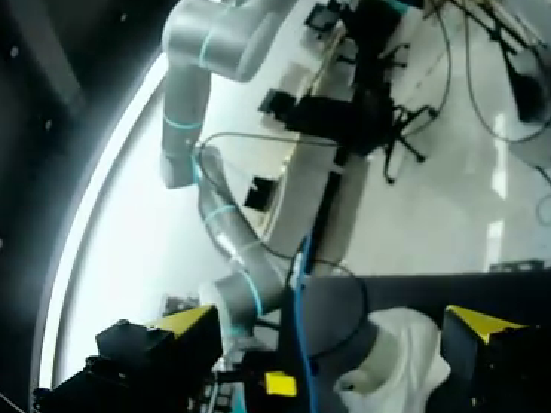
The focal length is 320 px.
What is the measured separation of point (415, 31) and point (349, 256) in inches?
103.51

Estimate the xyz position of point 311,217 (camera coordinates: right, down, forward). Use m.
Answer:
(0.402, 0.127, 3.545)

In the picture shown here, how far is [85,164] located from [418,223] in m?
3.08

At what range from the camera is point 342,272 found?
8.513ft

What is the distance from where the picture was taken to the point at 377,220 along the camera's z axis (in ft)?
7.74

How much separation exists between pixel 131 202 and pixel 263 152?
159.2 cm

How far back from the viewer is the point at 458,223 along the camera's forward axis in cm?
143.2

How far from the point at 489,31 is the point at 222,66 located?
3.502 ft

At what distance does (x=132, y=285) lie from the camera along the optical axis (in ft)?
9.94

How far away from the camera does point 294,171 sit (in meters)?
3.59

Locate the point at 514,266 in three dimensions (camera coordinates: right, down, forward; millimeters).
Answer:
(940, 261, 974)

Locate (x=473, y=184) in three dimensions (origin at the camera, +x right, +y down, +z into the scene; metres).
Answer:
(1.022, -0.106, 1.402)

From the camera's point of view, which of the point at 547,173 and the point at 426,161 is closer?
the point at 547,173

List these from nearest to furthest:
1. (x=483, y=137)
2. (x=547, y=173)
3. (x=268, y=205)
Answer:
(x=547, y=173) < (x=483, y=137) < (x=268, y=205)

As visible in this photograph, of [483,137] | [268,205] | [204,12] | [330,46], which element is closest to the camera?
[204,12]

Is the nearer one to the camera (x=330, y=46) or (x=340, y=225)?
(x=340, y=225)

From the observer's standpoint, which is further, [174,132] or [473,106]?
[473,106]

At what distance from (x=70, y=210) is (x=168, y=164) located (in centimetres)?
264.3

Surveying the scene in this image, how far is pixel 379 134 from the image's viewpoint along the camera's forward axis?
2155mm

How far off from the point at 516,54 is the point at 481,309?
114.2 cm

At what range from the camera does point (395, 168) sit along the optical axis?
7.788 ft

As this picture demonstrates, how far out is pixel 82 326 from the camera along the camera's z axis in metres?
2.84

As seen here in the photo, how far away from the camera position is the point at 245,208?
3.31 meters
